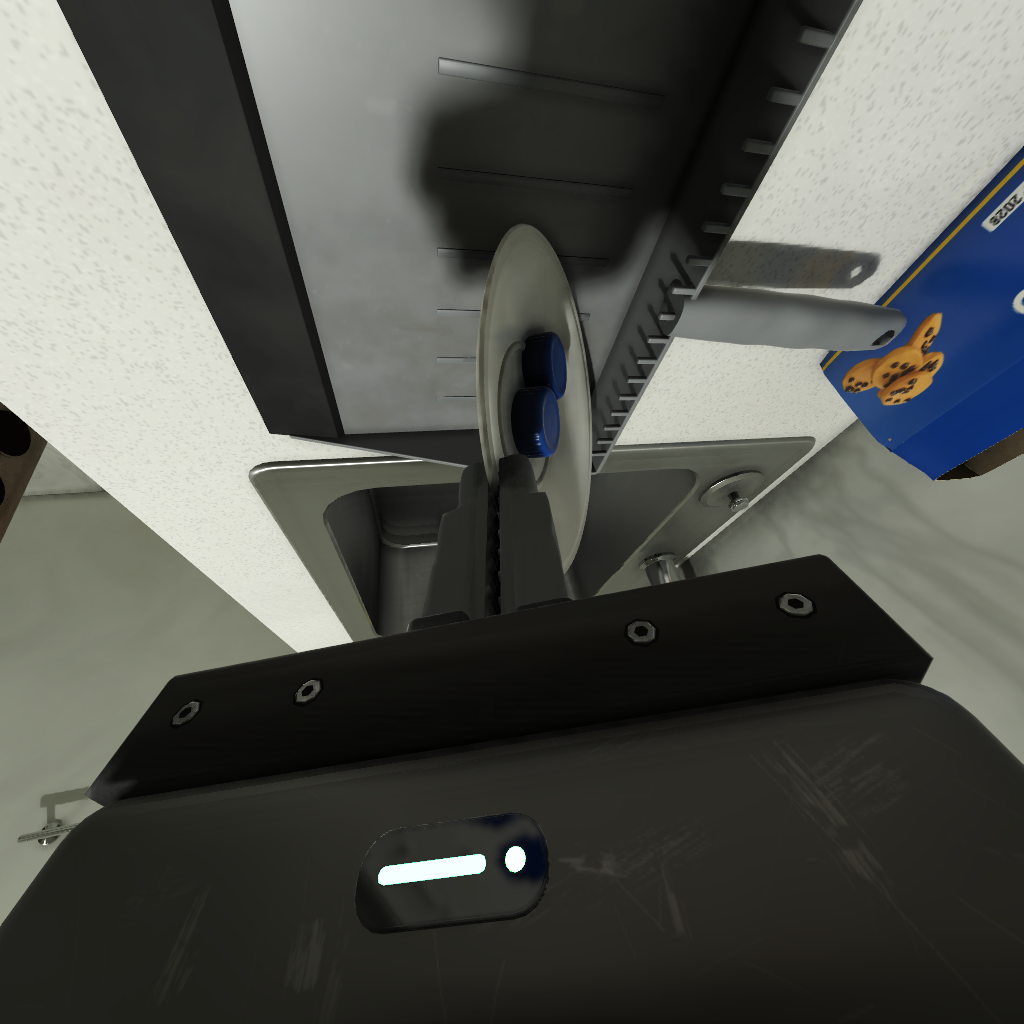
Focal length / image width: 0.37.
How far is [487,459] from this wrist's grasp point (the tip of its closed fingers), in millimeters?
28

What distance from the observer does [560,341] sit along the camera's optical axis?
0.653 ft

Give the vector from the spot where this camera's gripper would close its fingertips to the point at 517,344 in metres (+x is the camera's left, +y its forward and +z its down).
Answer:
(-0.006, 0.027, -0.061)

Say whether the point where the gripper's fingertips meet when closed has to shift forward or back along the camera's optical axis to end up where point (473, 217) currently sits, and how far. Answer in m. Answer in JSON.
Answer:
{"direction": "forward", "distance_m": 0.028}

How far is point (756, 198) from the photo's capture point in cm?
20.0

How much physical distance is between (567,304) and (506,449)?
9.7 cm

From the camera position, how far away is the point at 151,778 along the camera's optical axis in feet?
0.188

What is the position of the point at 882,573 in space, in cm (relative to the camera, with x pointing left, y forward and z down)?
(-33.7, 37.8, 5.6)

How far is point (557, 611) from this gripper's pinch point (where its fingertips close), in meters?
0.092

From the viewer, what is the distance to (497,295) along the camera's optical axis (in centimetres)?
13.8

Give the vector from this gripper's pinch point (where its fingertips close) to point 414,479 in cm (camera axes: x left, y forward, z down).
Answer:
(7.5, 18.5, -1.6)

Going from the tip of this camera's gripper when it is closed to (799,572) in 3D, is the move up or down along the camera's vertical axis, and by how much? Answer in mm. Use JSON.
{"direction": "down", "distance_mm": 20}

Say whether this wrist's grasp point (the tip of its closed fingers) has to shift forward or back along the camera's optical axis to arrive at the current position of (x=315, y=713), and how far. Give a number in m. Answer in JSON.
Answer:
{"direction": "back", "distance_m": 0.093}

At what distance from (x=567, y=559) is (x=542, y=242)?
5.57 inches

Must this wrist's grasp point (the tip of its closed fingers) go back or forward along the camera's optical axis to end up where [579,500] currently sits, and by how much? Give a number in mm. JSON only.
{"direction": "forward", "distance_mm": 88}

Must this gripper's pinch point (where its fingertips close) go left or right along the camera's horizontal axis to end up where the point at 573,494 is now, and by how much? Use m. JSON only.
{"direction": "right", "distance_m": 0.039}

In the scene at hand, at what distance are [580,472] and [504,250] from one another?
0.133 m

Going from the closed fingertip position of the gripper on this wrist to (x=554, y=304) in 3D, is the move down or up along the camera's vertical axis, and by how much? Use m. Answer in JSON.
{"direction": "up", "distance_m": 0.091}

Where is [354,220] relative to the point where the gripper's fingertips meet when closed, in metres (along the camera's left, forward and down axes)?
(0.061, 0.021, -0.110)

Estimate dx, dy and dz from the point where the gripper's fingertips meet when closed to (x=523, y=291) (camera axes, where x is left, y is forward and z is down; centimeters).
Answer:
(-0.9, 1.9, -8.0)
